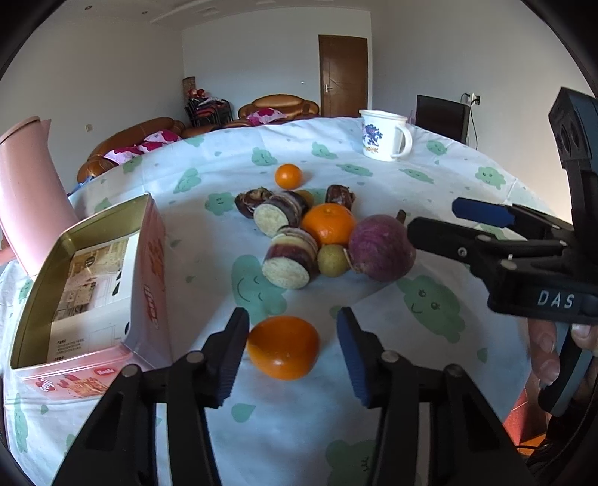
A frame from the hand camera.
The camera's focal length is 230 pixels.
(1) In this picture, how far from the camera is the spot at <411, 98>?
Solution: ~210.8 centimeters
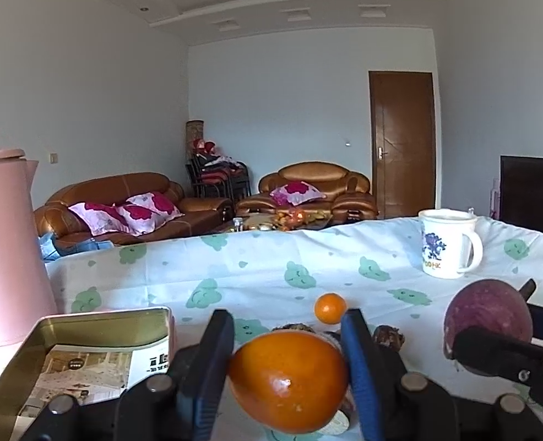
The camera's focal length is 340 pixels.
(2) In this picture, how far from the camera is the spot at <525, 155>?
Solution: ~195.9 centimeters
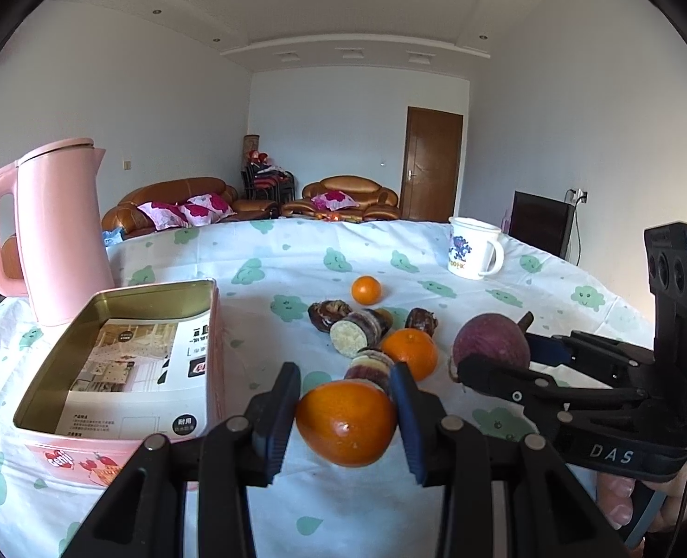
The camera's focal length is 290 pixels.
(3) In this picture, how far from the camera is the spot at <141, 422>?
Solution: ~14.4 centimeters
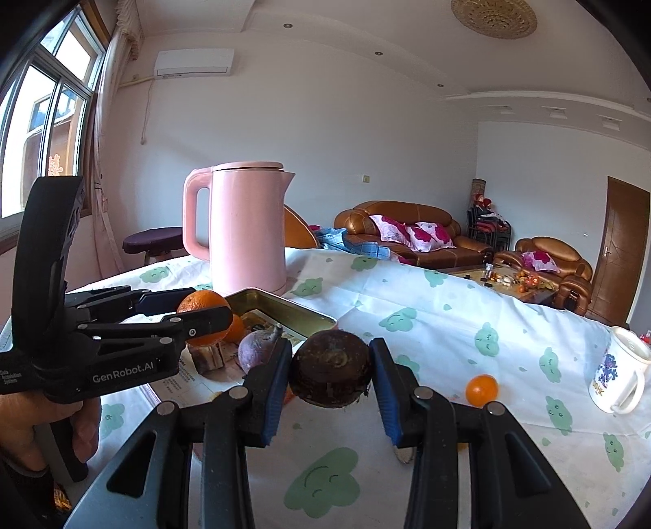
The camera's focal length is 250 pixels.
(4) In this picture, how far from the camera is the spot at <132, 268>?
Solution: ~182.7 centimeters
